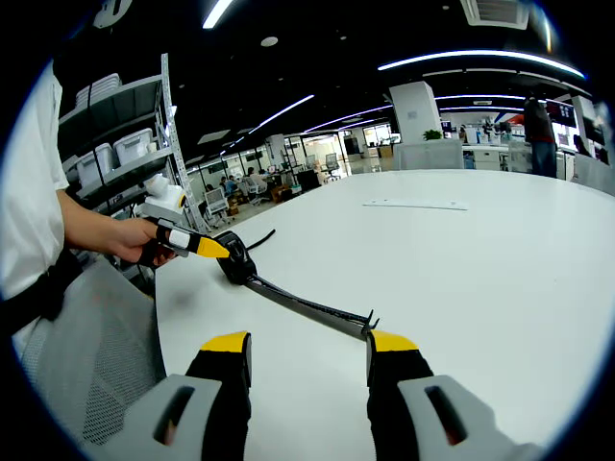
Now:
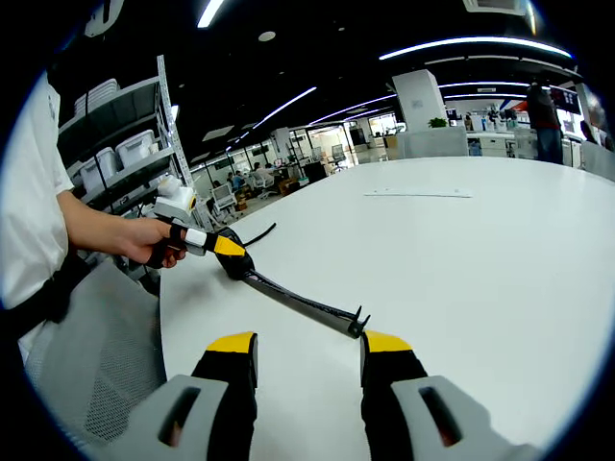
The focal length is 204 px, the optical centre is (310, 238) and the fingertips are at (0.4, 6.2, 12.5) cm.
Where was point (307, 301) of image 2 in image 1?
[317, 305]
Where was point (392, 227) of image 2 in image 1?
[392, 236]
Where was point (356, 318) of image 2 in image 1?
[368, 321]
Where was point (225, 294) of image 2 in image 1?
[226, 297]
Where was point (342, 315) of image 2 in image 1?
[353, 319]
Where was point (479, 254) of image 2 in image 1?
[476, 263]
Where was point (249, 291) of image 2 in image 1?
[252, 295]
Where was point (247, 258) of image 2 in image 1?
[249, 263]
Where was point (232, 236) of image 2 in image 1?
[234, 240]
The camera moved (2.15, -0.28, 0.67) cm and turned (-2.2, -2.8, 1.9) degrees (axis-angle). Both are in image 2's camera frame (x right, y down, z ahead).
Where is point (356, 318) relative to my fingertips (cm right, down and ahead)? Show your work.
In image 1: (368, 321)
Lens distortion: small
With the camera's turn undone = (368, 321) rotated by (2.2, 2.8, -1.9) degrees = (381, 311)
Parallax in x = 381 - 356 = 25 px
Pixels from centre = 381 - 310 = 71 px
Depth = (focal length * move right - pixels from centre * move ahead) / parallax = (204 * 2.15 - 71 * 0.67) / 25 = (438.6 - 47.57) / 25 = 391.03 / 25 = 15.6 cm
Right of the camera ≈ 3.8 cm
Down from the camera ≈ 6.6 cm
From the fingertips = (right, down, depth) - fingertips = (3.8, 6.6, 15.6) - (0.4, 6.2, 12.5) = (3.4, 0.4, 3.1) cm
Between the fingers? no
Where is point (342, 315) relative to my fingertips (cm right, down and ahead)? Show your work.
In image 1: (353, 319)
Lens distortion: too large to triangulate
Estimated depth ≈ 17.4 cm
Right of the camera ≈ 2.9 cm
Down from the camera ≈ 7.0 cm
From the fingertips = (right, down, depth) - fingertips = (2.9, 7.0, 17.4) - (0.4, 6.2, 12.5) = (2.5, 0.8, 4.9) cm
Between the fingers? no
